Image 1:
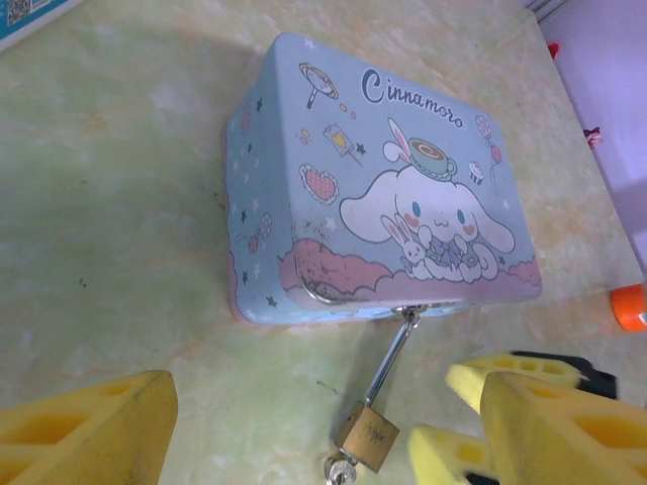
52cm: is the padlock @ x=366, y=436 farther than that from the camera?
No
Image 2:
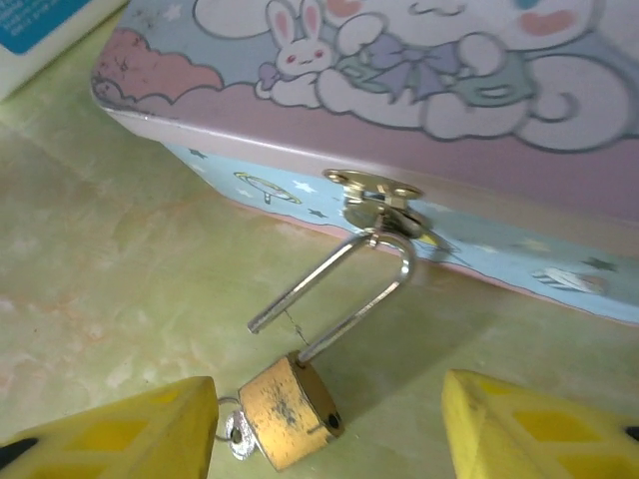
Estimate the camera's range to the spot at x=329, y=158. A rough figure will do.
8cm
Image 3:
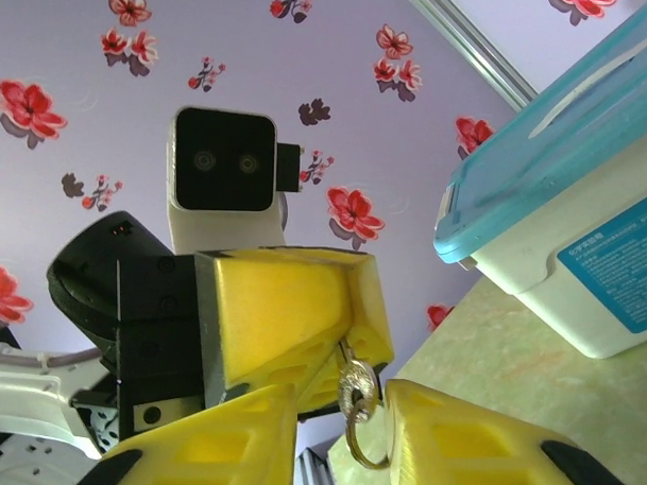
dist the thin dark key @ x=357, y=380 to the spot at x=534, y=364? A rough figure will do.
40cm
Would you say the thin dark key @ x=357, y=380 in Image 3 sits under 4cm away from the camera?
No
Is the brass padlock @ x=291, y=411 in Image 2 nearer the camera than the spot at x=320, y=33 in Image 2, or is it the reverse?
The spot at x=320, y=33 in Image 2
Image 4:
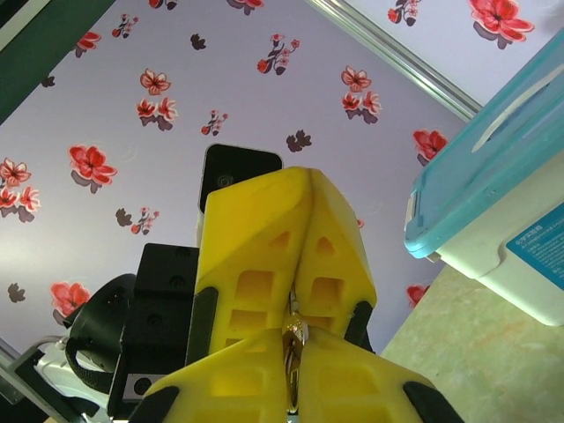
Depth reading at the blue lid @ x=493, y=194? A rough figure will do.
30cm
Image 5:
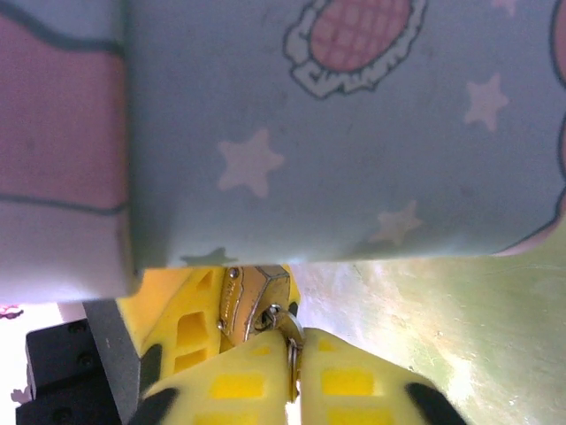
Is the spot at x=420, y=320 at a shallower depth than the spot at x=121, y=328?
No
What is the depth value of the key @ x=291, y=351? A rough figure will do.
8cm
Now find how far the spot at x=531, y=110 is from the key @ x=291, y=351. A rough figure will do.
6cm
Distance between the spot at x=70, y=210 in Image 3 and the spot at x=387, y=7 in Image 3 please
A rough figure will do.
66cm
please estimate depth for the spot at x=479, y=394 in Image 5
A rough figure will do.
9cm
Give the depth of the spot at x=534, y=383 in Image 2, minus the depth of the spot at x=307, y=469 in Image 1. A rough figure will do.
-8cm
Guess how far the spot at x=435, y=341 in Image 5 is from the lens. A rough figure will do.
11cm
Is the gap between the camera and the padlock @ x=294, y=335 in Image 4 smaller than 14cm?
Yes
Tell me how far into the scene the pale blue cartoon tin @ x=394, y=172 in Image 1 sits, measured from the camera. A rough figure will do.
20cm
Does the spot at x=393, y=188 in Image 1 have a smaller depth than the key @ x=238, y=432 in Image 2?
No
